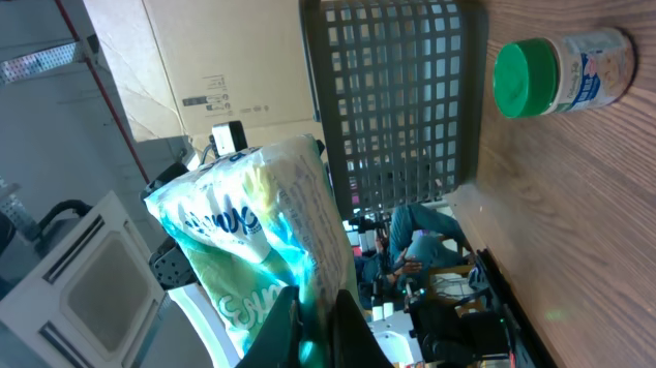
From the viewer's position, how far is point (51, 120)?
138.50 inches

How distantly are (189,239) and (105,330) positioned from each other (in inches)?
163.04

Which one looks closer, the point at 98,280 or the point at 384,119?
the point at 384,119

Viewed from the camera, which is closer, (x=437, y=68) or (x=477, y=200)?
(x=437, y=68)

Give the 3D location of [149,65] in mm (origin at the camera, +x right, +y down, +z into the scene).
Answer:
(-494, -328, 917)

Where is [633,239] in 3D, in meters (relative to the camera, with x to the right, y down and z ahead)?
(0.252, 0.046, 0.276)

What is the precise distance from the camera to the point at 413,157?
605 mm

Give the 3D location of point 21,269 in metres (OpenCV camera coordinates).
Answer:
(-2.777, 0.773, 2.998)

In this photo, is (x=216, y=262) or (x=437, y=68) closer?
(x=216, y=262)

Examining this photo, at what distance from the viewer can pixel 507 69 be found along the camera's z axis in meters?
0.291

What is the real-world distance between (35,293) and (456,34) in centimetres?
364.4

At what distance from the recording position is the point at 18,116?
3211 millimetres

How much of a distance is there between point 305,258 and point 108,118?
15.305 ft

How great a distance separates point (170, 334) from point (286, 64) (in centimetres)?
426.0

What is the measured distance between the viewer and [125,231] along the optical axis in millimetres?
3754

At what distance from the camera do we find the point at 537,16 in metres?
0.360

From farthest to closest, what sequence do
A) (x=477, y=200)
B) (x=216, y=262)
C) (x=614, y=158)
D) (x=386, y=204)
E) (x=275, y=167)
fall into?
(x=386, y=204) → (x=477, y=200) → (x=614, y=158) → (x=216, y=262) → (x=275, y=167)

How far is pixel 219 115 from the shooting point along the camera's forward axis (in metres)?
0.963

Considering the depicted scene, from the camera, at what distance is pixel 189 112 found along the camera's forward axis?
0.965 m

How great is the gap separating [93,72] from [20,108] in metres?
0.741

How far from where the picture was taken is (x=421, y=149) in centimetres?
60.0

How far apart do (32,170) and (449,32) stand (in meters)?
4.168

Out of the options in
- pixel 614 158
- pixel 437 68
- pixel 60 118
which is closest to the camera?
pixel 614 158
